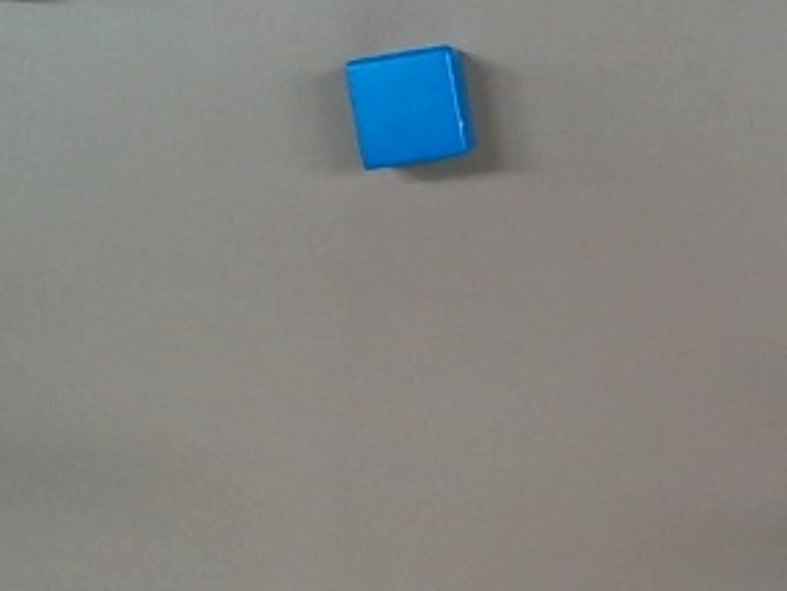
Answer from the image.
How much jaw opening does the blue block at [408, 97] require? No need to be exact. 53 mm
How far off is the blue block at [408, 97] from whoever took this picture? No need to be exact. 482 mm
